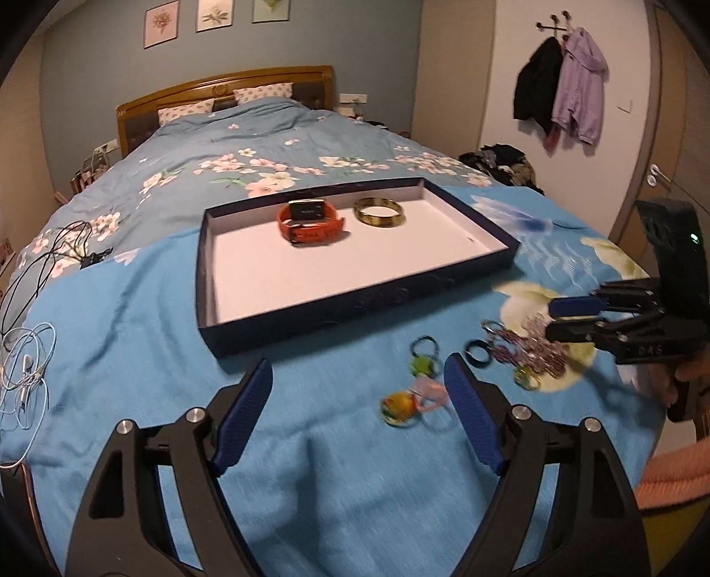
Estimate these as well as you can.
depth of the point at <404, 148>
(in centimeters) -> The camera is 100.7 cm from the point at <404, 148>.
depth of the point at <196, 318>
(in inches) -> Approximately 6.0 in.
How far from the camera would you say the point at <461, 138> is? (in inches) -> 74.3 in or so.
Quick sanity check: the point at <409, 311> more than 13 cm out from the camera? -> Yes
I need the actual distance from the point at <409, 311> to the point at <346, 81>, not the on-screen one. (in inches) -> Best guess: 97.1 in.
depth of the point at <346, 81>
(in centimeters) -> Close to 188.6 cm.
